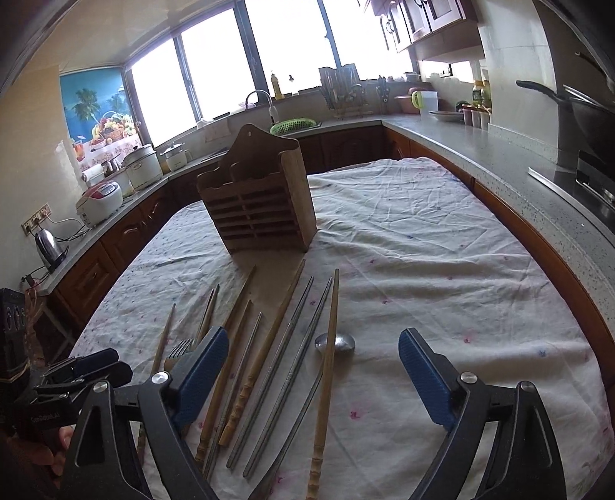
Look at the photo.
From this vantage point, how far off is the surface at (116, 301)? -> Depth: 32.9cm.
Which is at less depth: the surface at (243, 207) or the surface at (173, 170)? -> Pretty sure it's the surface at (243, 207).
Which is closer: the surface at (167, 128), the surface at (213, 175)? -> The surface at (213, 175) is nearer.
